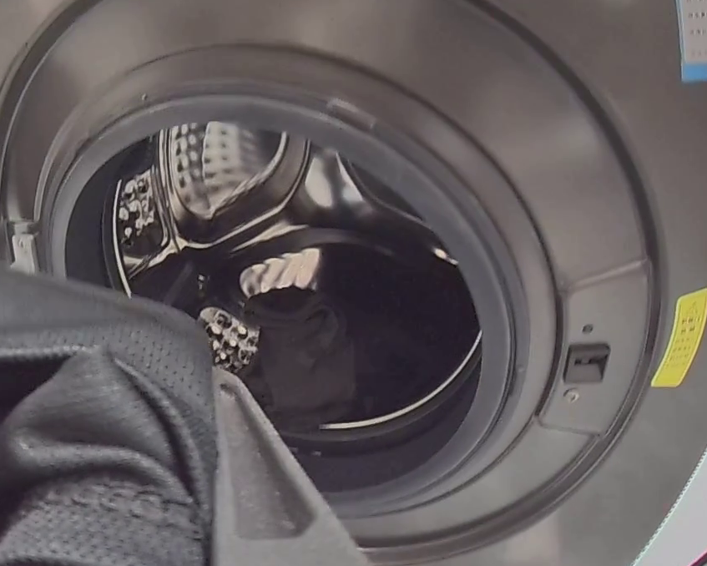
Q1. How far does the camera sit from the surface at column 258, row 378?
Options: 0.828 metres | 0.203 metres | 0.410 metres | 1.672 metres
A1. 0.410 metres

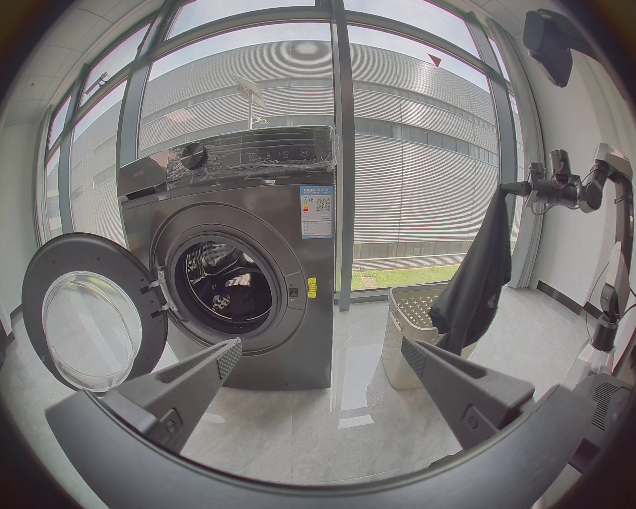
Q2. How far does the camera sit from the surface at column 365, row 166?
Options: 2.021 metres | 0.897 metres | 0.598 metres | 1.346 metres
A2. 0.897 metres

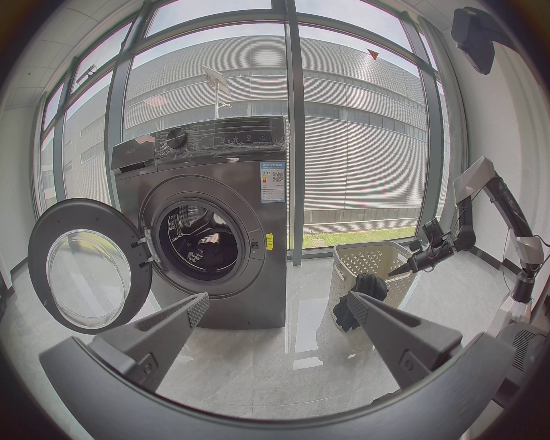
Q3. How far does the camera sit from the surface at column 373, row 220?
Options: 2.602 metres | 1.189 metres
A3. 1.189 metres

